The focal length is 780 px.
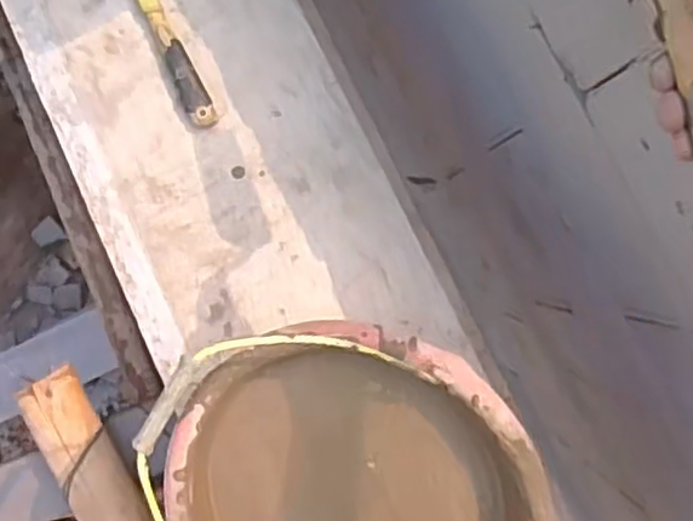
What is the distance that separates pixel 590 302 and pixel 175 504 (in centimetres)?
59.7

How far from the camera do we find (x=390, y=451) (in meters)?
0.665

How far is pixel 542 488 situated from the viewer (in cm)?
62.3

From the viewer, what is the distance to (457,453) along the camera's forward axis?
2.173 feet

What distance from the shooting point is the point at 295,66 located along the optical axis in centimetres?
80.7

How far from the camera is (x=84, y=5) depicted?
2.641ft

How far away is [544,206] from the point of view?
99.2 cm

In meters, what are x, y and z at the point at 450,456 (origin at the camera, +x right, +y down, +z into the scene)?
(0.078, 0.156, 0.663)

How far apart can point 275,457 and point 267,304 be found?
187 millimetres

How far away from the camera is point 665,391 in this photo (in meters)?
0.910

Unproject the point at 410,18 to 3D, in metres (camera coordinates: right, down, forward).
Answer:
(0.092, -0.368, 1.202)

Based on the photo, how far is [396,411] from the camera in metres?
0.664

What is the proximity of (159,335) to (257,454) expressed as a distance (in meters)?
0.193

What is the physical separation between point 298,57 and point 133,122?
18.8 cm

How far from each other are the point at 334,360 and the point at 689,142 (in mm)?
334

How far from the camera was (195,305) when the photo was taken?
2.618ft

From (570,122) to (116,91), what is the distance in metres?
0.454

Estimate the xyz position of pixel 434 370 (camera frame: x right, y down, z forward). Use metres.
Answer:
(0.062, 0.081, 0.614)
